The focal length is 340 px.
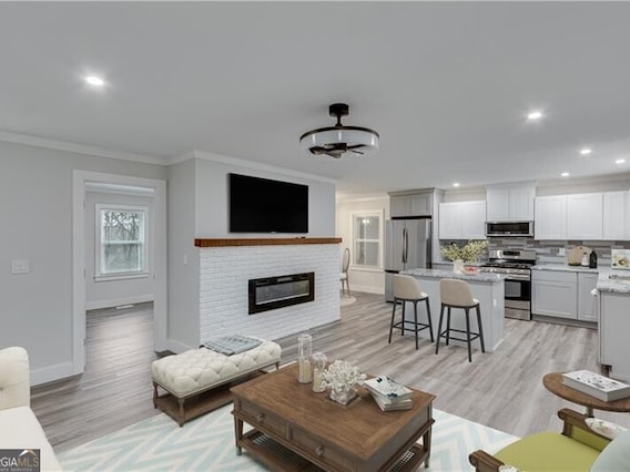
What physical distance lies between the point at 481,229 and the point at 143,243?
705cm

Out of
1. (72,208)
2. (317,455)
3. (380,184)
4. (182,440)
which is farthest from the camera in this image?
(380,184)

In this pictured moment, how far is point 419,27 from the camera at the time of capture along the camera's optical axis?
5.10ft

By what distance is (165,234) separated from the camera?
449cm

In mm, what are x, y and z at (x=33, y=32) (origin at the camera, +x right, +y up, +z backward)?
(-1316, 954, -1647)

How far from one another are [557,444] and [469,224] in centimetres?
553

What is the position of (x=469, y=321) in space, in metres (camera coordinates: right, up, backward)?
(1.94, -1.08, -4.22)

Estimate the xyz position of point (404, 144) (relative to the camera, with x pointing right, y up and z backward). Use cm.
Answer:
(96, 98, -361)

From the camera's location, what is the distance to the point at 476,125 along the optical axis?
2969mm

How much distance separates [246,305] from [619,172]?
5.84 metres

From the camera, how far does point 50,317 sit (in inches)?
142

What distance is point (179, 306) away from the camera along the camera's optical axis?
171 inches

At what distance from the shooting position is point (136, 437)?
8.31 ft

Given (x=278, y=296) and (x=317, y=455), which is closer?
(x=317, y=455)

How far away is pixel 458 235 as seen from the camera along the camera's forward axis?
267 inches

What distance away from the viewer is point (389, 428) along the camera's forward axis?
1.79 metres

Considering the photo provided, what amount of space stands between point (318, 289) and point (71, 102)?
396cm

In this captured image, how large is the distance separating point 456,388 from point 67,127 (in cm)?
434

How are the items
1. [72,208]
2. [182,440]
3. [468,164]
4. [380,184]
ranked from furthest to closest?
[380,184]
[468,164]
[72,208]
[182,440]

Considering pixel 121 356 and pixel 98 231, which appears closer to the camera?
pixel 121 356

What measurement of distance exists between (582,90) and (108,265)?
25.6 feet

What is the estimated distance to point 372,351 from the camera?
4251mm
